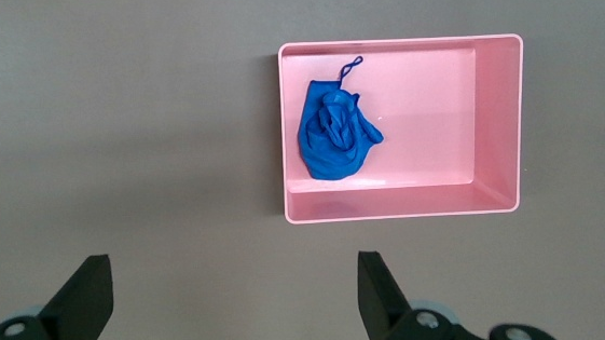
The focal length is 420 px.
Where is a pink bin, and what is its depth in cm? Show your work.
Location: (440, 96)
Opposite edges: (282, 133), (518, 124)
Apparent span = sqrt((518 - 282)**2 + (133 - 124)**2) = 236 px
Actual span ~ 33.0 cm
Depth = focal length * actual span / apparent span = 420 * 33.0 / 236 = 58.7 cm
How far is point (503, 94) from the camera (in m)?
0.582
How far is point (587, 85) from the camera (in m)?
0.648
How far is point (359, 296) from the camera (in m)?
0.144
